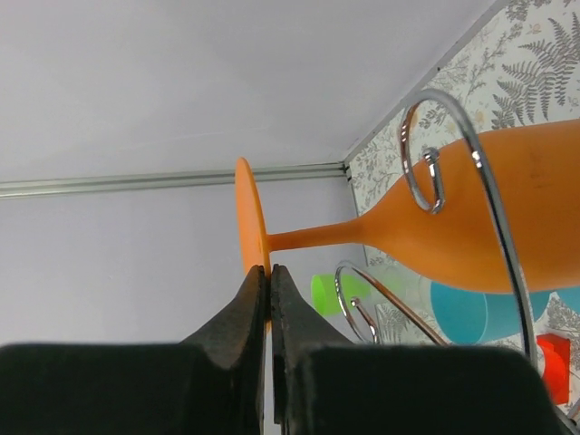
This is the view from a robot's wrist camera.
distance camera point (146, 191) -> 36.3 in
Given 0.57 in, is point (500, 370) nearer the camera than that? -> no
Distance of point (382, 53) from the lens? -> 23.5 in
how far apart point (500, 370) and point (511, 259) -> 5.5 in
